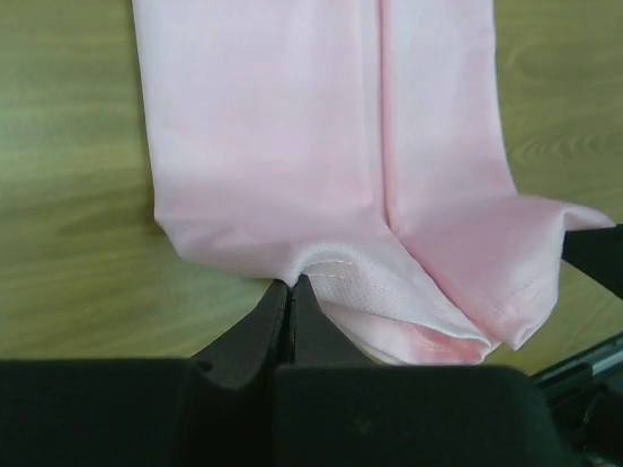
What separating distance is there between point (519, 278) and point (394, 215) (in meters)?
0.089

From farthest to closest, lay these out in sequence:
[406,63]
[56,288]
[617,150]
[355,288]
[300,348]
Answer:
[617,150]
[406,63]
[56,288]
[355,288]
[300,348]

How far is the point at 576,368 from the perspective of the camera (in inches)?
15.89

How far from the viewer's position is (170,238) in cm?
21.3

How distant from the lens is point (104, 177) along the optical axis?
202 mm

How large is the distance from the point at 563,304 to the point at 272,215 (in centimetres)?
29.5

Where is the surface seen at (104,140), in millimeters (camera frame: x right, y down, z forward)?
(-95, -43, 200)

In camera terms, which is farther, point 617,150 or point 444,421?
point 617,150

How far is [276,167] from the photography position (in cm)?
23.8

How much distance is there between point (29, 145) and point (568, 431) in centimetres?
46.5

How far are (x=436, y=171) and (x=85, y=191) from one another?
0.206 meters

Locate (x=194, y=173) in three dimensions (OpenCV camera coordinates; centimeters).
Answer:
(-5.8, -3.0, 21.8)

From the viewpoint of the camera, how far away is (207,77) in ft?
0.711

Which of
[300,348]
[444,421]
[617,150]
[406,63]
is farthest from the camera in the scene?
[617,150]

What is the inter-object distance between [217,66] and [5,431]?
21.3 centimetres

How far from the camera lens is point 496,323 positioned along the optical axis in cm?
19.6

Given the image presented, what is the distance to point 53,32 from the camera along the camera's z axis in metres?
0.186

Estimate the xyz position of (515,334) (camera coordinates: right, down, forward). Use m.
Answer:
(0.090, 0.045, 0.193)

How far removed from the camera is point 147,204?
212 mm

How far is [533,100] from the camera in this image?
0.338m

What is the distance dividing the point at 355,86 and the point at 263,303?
17.8 centimetres

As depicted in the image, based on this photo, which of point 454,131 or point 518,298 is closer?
point 518,298
